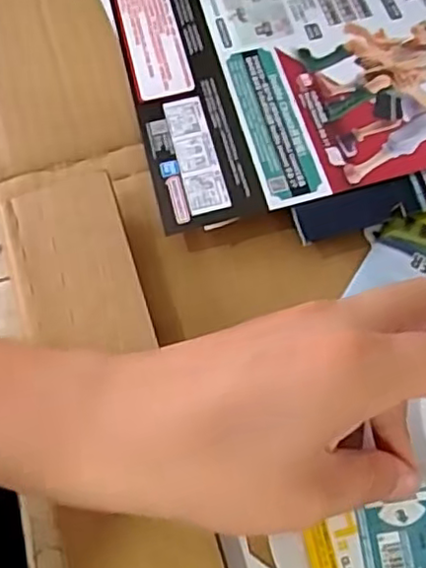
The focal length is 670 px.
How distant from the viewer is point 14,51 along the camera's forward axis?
403 mm

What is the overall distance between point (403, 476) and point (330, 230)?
0.415ft

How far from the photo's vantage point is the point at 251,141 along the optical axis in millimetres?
360

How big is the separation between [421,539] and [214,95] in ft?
0.82

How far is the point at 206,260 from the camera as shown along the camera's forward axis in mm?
344

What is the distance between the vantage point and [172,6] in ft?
1.33

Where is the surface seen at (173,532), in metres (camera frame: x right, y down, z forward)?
(-0.016, 0.103, 0.290)

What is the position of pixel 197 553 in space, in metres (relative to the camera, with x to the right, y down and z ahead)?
(-0.006, 0.111, 0.288)

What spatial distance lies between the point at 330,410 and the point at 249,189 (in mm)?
153

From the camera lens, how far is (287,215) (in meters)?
0.34

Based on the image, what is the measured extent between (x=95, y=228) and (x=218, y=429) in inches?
5.87

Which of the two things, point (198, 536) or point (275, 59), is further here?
point (275, 59)

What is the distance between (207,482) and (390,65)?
0.26 meters

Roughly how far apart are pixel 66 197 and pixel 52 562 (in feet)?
0.55

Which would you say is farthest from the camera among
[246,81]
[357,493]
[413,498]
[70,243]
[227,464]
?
[246,81]

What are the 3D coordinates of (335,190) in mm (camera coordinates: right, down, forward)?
(64, -49, 343)

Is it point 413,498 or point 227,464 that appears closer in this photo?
point 227,464

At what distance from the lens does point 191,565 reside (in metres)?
0.29

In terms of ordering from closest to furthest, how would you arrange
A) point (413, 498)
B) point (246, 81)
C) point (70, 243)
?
point (413, 498) → point (70, 243) → point (246, 81)

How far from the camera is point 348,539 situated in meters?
0.28

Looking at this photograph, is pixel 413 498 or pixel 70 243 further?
pixel 70 243

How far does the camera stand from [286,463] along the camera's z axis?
229 millimetres

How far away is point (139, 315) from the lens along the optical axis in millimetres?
323
